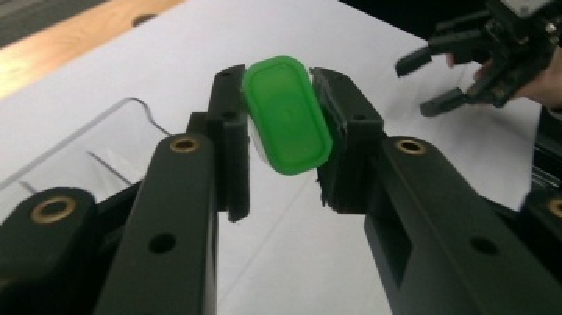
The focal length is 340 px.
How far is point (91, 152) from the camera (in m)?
0.300
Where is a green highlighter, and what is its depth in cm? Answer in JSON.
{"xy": [294, 138], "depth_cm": 9.1}
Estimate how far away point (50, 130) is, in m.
0.327
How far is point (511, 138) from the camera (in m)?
0.419
